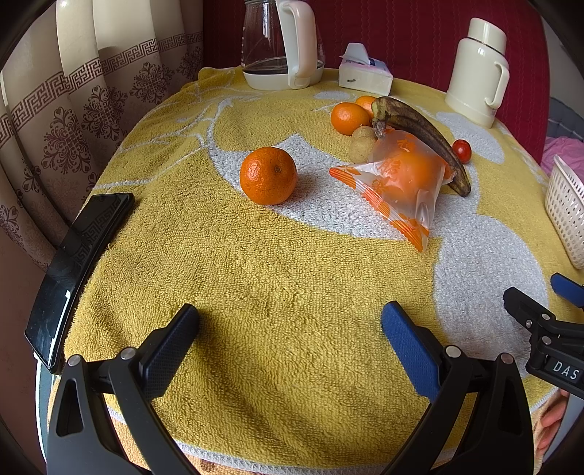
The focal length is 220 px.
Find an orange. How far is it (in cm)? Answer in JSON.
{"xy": [268, 175], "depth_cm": 13.5}
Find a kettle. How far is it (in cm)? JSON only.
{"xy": [283, 53], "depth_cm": 26.9}
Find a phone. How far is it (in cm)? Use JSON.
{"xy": [104, 208], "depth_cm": 15.0}
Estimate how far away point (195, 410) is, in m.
0.078
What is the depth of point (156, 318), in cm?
10.5
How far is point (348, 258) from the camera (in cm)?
13.1
